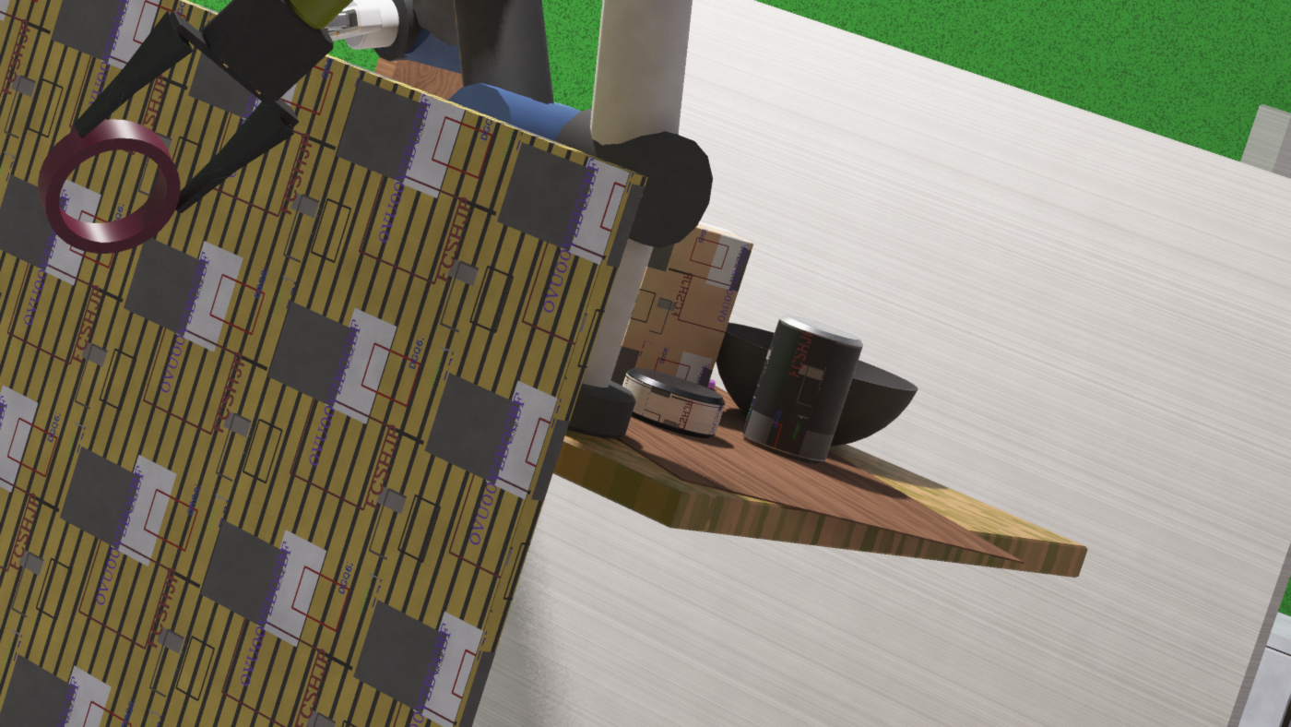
**Question:** Any idea how far the roll of tape at (124,228) is from the can at (802,389), in feet? Digits only.
**Answer:** 2.3

**Question:** How wide is the roll of tape, so I know how far to open the claw, in feet? Digits only.
**Answer:** 0.3

**Question:** What's the span of the can at (802,389) along its longest direction, in feet? Digits only.
**Answer:** 0.4

**Question:** Which sits in front relative to the camera, the roll of tape or the can at (802,389)?
**Answer:** roll of tape

**Question:** Is the can at (802,389)'s width bigger than 0.1 ft? Write 1 for yes and 0 for no.
**Answer:** 1

